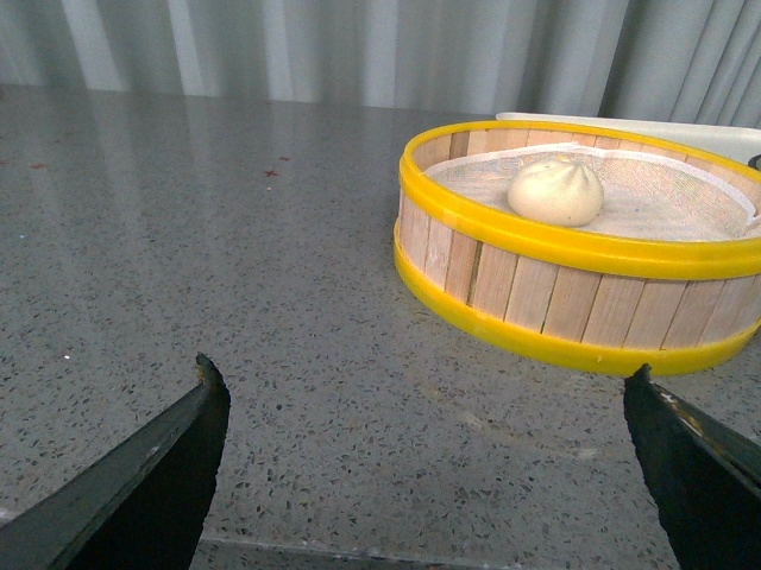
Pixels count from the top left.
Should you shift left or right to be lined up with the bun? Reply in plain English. Horizontally, the bun is offset from the gripper to the right.
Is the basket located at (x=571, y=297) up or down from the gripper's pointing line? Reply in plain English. In the gripper's frame, pointing straight at the basket located at (x=571, y=297) requires the gripper to move down.
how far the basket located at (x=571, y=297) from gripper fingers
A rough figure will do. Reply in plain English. Right now, the basket is 13cm from the gripper tips.
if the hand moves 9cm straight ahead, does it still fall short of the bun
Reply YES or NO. YES.
